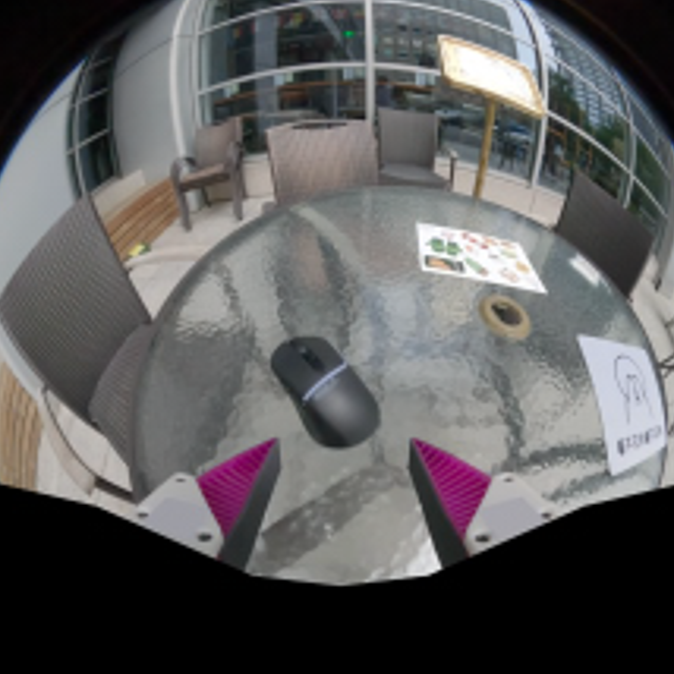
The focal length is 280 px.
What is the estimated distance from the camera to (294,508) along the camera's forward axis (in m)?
0.18

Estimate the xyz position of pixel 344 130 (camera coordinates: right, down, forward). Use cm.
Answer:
(3.1, -92.2, 97.5)

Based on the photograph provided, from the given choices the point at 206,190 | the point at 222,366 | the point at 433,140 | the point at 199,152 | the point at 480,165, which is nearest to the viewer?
the point at 222,366

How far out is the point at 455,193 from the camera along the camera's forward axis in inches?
23.00

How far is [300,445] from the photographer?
0.705ft

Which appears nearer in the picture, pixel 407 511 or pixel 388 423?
pixel 407 511

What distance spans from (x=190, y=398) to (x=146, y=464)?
8.7 centimetres

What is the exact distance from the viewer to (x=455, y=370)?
25.7 centimetres

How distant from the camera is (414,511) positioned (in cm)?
17.4

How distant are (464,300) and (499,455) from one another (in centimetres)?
19.8

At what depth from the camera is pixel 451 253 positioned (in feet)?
1.29

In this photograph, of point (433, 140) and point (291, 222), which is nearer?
point (291, 222)

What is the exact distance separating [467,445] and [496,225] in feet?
1.58

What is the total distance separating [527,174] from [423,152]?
1.42m

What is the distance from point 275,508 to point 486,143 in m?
1.21

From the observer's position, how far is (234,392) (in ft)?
0.82

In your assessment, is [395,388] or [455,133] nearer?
[395,388]

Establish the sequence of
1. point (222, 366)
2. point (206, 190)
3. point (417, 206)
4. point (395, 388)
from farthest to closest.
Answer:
point (206, 190) > point (417, 206) > point (222, 366) > point (395, 388)

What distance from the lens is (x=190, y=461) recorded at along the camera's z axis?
20.1 centimetres

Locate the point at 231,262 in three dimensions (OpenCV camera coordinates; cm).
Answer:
(-16.4, -11.5, 39.6)

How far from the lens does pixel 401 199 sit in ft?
1.76

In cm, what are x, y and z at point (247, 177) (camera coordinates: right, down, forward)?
(-97.2, -170.9, 249.4)

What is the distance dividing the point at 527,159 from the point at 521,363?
3.17 meters
